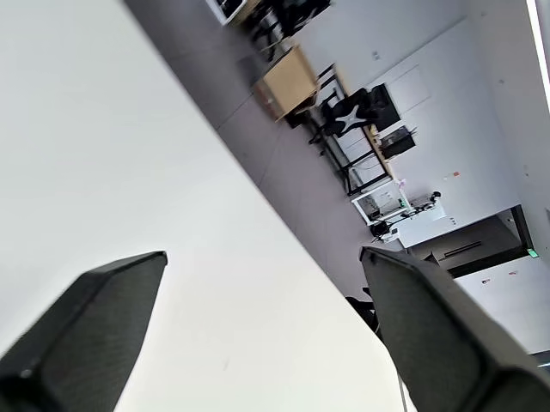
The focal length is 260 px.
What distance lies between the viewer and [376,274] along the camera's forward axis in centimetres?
9.0

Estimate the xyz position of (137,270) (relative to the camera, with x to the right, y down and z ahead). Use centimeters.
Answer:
(-4.1, 1.4, 7.9)

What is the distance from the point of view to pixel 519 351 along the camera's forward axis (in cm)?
4.9

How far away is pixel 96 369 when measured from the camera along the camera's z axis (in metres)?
0.060

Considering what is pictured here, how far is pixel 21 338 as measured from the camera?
0.165ft

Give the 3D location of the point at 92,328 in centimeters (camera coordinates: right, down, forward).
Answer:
(-4.0, 2.3, 5.9)

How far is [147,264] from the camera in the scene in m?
0.086

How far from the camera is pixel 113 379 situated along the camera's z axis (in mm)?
68

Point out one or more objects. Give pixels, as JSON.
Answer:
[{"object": "wooden desk", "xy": [287, 77]}]

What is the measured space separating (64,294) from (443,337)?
0.287ft

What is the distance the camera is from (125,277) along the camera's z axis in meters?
0.073

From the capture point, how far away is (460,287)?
0.211 ft
